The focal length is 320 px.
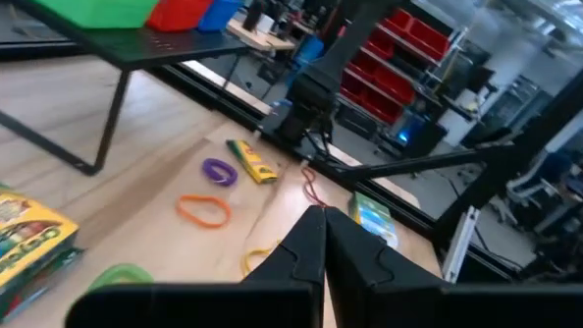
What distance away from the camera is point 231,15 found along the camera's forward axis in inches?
19.54

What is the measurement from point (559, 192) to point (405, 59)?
2.294m

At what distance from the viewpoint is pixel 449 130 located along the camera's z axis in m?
3.838

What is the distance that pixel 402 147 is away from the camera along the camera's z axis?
12.956 ft

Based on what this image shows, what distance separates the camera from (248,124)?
62.1cm

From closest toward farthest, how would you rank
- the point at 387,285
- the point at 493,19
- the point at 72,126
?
1. the point at 387,285
2. the point at 72,126
3. the point at 493,19

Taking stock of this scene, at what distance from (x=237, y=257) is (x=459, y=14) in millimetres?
4476

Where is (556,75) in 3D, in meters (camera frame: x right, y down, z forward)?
(3.210, -1.073, 3.775)

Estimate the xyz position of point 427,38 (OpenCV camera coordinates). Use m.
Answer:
(1.593, -1.465, 3.698)

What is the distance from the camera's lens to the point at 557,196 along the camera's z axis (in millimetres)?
3492

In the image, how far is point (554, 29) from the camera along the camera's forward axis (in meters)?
3.637

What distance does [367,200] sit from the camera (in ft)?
1.882

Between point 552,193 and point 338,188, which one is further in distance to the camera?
point 552,193

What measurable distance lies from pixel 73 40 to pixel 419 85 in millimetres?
4002

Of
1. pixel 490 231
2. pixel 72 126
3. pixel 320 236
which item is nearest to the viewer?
pixel 320 236

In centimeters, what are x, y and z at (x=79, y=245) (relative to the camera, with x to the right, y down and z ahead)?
(-18.0, 6.9, 27.0)

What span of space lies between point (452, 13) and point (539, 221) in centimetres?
265.9

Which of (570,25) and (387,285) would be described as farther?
(570,25)

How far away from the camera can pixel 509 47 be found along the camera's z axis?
3.803 m

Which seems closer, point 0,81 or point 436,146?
point 0,81

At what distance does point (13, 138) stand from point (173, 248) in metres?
0.200

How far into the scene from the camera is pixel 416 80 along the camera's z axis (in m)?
3.789

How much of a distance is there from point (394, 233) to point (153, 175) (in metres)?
0.378
